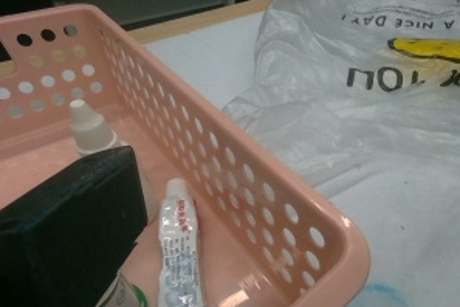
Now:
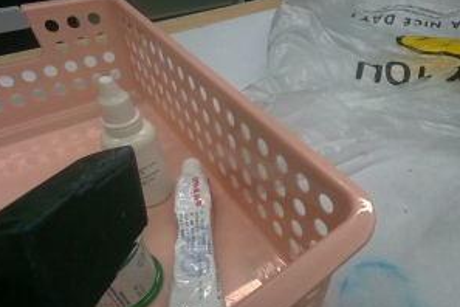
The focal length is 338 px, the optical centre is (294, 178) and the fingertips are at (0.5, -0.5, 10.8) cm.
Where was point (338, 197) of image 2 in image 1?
[329, 232]
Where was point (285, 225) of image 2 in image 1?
[276, 253]
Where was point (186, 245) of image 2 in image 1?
[171, 276]
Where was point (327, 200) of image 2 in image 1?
[318, 234]
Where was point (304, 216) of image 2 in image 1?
[294, 246]
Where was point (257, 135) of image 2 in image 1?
[242, 160]
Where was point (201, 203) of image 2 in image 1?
[187, 228]
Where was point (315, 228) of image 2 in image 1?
[306, 260]
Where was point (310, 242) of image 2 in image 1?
[302, 273]
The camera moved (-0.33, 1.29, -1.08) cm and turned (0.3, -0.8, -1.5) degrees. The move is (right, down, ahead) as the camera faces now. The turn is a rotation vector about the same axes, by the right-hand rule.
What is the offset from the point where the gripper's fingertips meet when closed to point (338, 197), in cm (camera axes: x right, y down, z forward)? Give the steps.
In image 1: (329, 232)
Lens distortion: small
With the camera's turn undone = (329, 232) rotated by (-0.3, 0.8, 1.5) degrees = (332, 235)
Disparity in y = 235 - 197 = 38 px
Pixels from centre = 235 - 178 = 57 px
Depth = (focal length × move down - pixels from centre × move ahead) / disparity = (338 × 1.29 - 57 × (-1.08)) / 38 = (436.02 - (-61.56)) / 38 = 497.58 / 38 = 13.1 cm
Right of the camera = (x - centre x) × depth / focal length = (338 - 294) × 13.1 / 338 = 1.7 cm
Down from the camera = (y - centre y) × depth / focal length = (197 - 178) × 13.1 / 338 = 0.7 cm
Offset = (right, down, depth) - fingertips = (1.7, 0.7, 13.1) - (0.5, -0.5, 10.8) = (1.2, 1.2, 2.3) cm
Would the fingertips close on that exact spot? no
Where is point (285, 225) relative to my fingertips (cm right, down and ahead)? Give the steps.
In image 1: (276, 253)
Lens distortion: small
With the camera's turn undone = (276, 253) rotated by (-0.3, 0.8, 1.5) degrees = (279, 254)
Disparity in y = 254 - 225 = 29 px
Pixels from centre = 254 - 178 = 76 px
Depth = (focal length × move down - pixels from centre × move ahead) / disparity = (338 × 1.29 - 76 × (-1.08)) / 29 = (436.02 - (-82.08)) / 29 = 518.1 / 29 = 17.9 cm
Right of the camera = (x - centre x) × depth / focal length = (285 - 294) × 17.9 / 338 = -0.5 cm
Down from the camera = (y - centre y) × depth / focal length = (225 - 178) × 17.9 / 338 = 2.5 cm
Offset = (right, down, depth) - fingertips = (-0.5, 2.5, 17.9) - (0.5, -0.5, 10.8) = (-1.0, 3.0, 7.1) cm
Would the fingertips close on that exact spot? no
